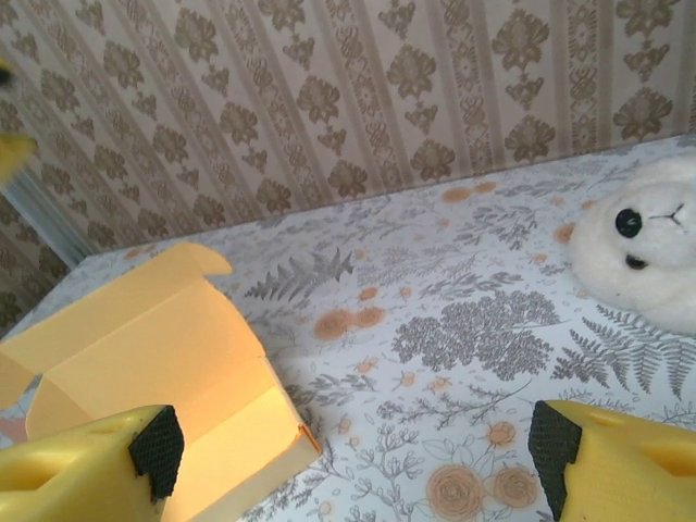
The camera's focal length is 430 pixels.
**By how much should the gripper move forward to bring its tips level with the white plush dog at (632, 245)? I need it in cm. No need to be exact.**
approximately 22 cm

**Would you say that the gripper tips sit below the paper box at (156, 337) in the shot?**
yes

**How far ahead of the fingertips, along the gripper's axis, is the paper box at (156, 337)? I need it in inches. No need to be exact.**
approximately 9 in

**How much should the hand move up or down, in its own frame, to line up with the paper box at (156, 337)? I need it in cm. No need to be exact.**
down 14 cm

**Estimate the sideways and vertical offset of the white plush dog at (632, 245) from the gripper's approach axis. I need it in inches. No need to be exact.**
right 8 in, then down 2 in

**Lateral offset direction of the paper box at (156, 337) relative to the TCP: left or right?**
left

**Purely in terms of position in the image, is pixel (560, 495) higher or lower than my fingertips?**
lower

